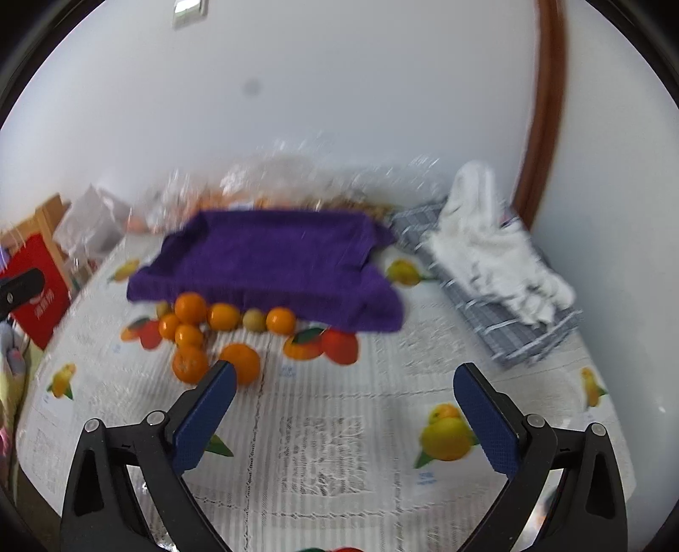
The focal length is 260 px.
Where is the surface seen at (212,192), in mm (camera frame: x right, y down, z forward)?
(-273, -199, 465)

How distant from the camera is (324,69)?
0.38 m

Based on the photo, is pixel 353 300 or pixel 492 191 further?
pixel 492 191

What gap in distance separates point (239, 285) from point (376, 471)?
24.8cm

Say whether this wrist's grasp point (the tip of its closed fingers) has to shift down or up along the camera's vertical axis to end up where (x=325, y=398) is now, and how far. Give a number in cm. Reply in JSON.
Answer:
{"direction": "down", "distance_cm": 6.9}

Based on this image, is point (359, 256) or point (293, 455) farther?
point (359, 256)

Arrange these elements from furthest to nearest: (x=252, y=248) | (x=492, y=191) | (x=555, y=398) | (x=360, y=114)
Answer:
(x=360, y=114) → (x=252, y=248) → (x=492, y=191) → (x=555, y=398)

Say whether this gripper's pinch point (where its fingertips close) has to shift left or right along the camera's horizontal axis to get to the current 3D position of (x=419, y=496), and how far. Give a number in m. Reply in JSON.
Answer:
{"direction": "right", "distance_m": 0.061}

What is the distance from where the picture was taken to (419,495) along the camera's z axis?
6.36 inches

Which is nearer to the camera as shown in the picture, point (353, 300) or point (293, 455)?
point (293, 455)

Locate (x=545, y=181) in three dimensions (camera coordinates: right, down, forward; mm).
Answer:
(475, -255, 446)

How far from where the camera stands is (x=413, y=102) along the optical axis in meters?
0.42

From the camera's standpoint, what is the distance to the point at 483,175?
332 millimetres

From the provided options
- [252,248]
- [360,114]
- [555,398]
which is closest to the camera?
[555,398]

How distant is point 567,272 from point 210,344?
65.4 cm

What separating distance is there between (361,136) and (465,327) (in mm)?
417

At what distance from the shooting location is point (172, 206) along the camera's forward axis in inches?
16.86

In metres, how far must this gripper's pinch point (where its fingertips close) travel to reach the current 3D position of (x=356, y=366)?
0.14

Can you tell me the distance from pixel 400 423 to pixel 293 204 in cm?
39.7

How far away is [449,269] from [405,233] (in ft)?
0.35

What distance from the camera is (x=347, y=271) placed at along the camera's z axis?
36.5 cm

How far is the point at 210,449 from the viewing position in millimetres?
182

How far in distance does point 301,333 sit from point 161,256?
263mm

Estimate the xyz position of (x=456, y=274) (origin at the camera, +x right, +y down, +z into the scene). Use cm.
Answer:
(15.3, -2.1, 33.4)

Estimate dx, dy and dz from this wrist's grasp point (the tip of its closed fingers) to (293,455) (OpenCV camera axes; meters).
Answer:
(-0.046, 0.107, 0.061)

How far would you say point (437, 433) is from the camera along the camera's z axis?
20.7 cm

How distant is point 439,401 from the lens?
0.23 metres
